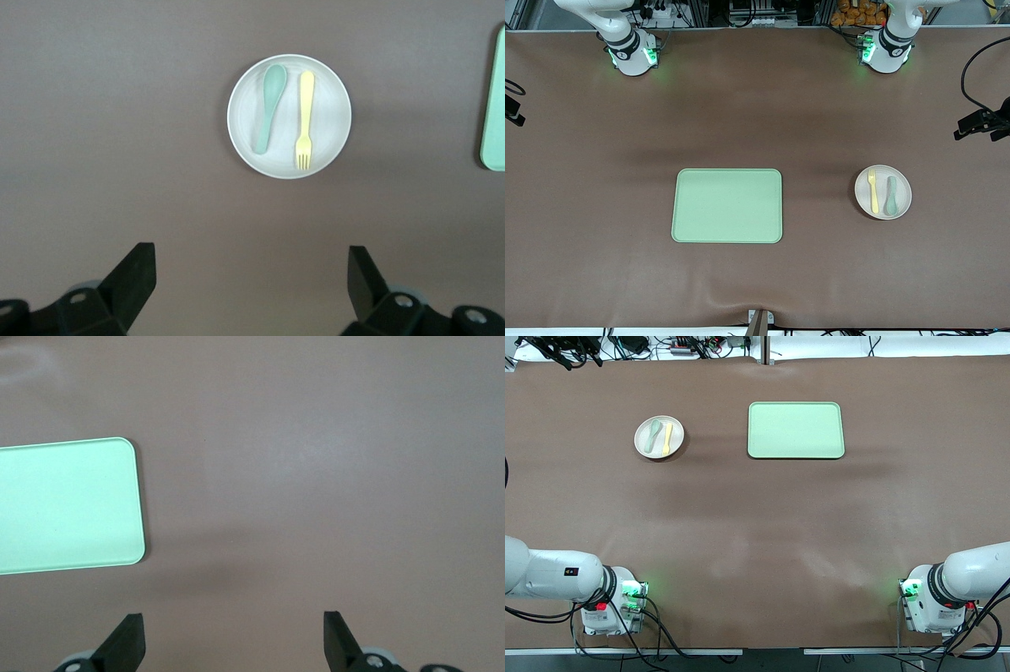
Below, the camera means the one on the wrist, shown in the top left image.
Side offset from my fingertips to the plate seen at (328, 115)?
[1] left by 10.3 cm [2] right by 10.3 cm
Answer:
2
in the cam frame, jaws up or down toward the plate seen at (328, 115)
[1] up [2] down
Answer:
1
Guess how far the plate seen at (328, 115) is from the lens.
[1] 140.8 cm [2] 87.7 cm [3] 34.0 cm [4] 54.6 cm
Answer:
4
